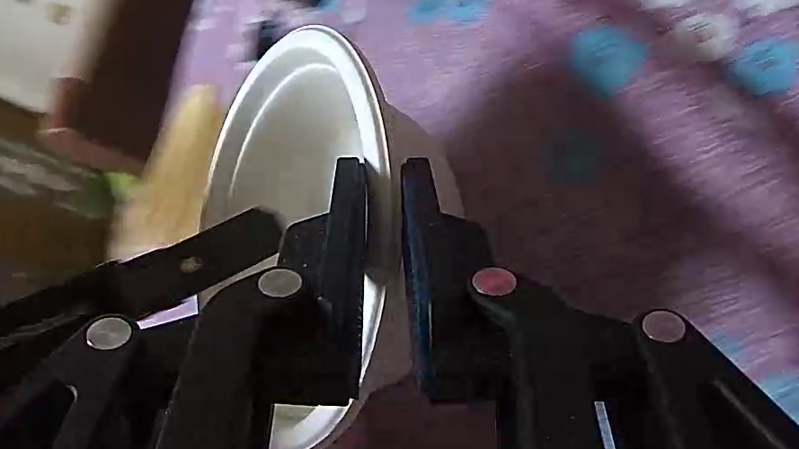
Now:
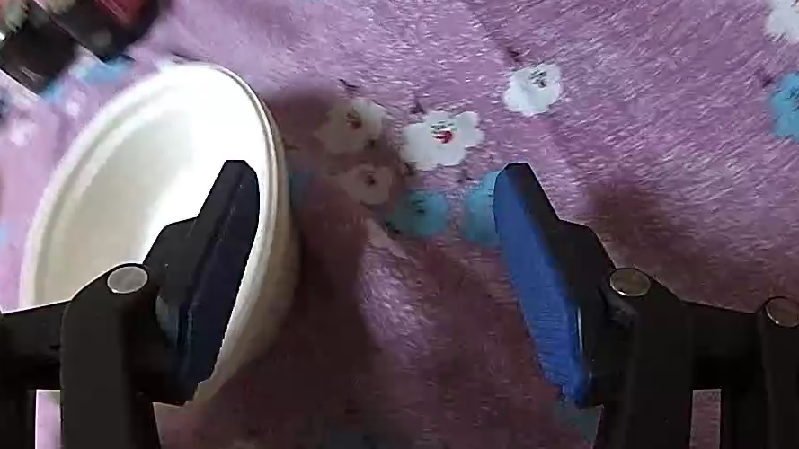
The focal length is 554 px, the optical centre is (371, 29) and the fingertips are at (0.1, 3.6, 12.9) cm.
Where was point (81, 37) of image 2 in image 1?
out of view
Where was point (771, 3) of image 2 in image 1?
out of view
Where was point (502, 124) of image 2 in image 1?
out of view
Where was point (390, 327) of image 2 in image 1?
[736, 210]
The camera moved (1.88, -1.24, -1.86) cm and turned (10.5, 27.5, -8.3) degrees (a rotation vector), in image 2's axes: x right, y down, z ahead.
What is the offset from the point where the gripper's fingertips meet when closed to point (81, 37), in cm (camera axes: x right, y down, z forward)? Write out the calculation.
In image 1: out of view, so can't triangulate
Depth by eye ≈ 30.1 cm
Right of the camera ≈ -17.5 cm
Down from the camera ≈ 0.5 cm
From the fingertips = (right, down, depth) − fingertips = (-17.5, 0.5, 30.1) − (0.1, 3.6, 12.9) = (-17.6, -3.1, 17.2) cm
Between the fingers? no
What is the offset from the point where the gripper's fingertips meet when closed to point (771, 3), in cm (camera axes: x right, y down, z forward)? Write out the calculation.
In image 1: out of view, so can't triangulate
Depth by eye ≈ 14.1 cm
Right of the camera ≈ 12.6 cm
Down from the camera ≈ -0.8 cm
From the fingertips = (right, down, depth) − fingertips = (12.6, -0.8, 14.1) − (0.1, 3.6, 12.9) = (12.5, -4.4, 1.2) cm
Between the fingers? no
